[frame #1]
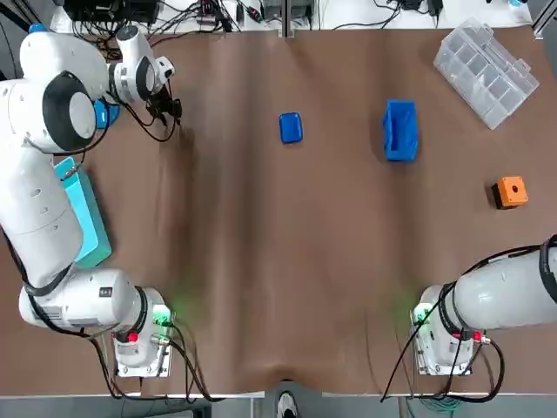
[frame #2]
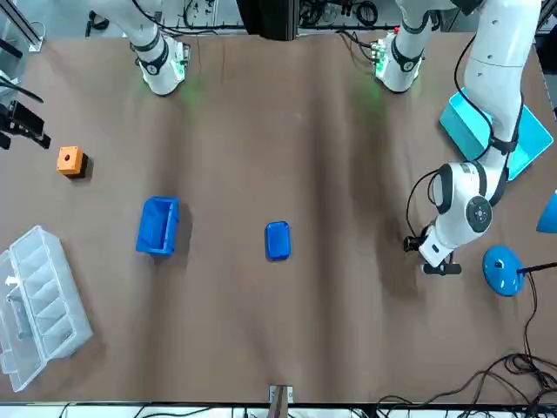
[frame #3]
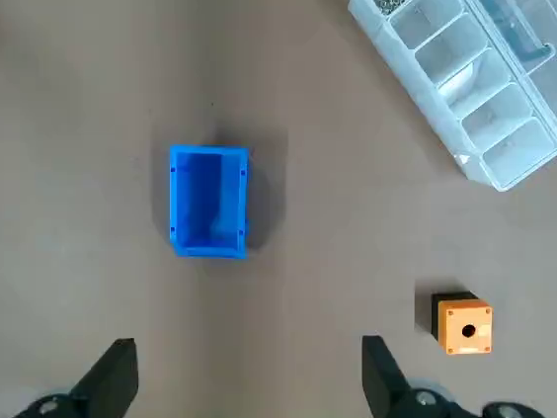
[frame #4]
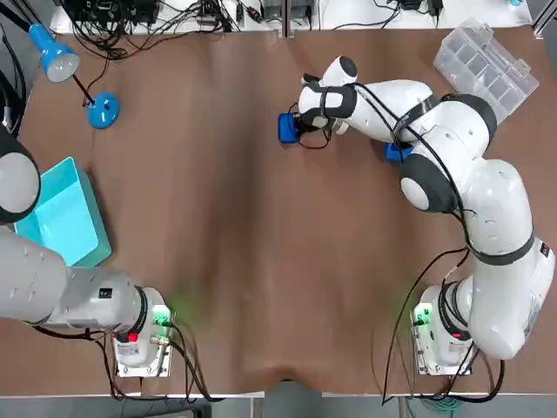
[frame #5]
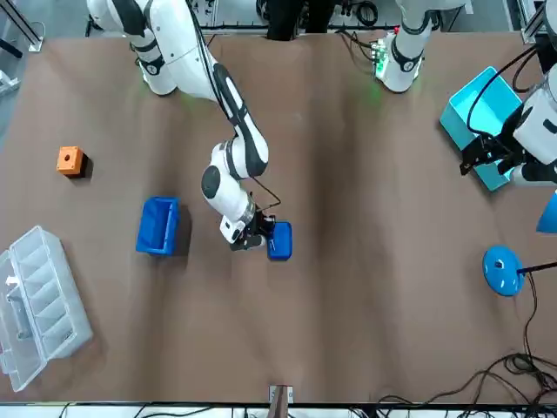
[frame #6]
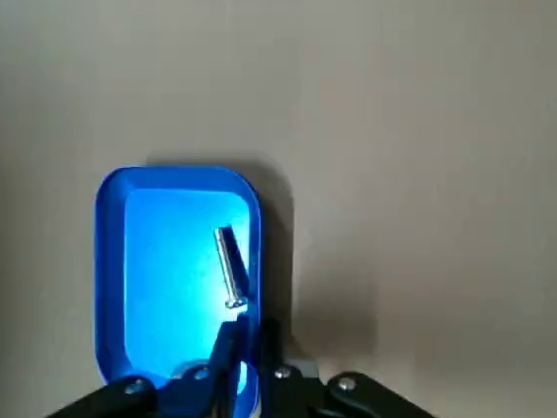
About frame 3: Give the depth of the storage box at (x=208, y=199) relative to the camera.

~25.0 in

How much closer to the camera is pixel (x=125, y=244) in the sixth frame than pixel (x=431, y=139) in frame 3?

17.3 in

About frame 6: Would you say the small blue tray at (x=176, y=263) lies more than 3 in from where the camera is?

Yes

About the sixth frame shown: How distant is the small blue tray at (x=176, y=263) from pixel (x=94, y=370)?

~3.5 in

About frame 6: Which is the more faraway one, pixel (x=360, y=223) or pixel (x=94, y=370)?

Pixel (x=94, y=370)

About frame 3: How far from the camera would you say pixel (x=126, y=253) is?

~25.9 in

